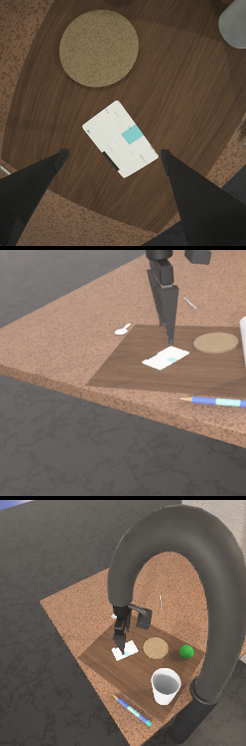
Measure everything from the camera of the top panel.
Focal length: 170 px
Looking at this photo, what's the depth of the card at (120, 139)? Reply in plain English. It's about 7.9 inches away.
How far off is the coaster at (99, 48) from whoever took this picture? Reply in plain English. Roughly 6.8 inches.
Tell me the distance from the viewpoint to the point at (195, 164). Reply in plain English. Looks like 8.0 inches.
Is the point at (50, 148) or the point at (205, 30) the nearer one? Reply in plain English. The point at (205, 30) is nearer the lens.
I need to know which is nearer the camera, the point at (90, 214) or the point at (31, 97). Reply in plain English. The point at (31, 97) is closer to the camera.
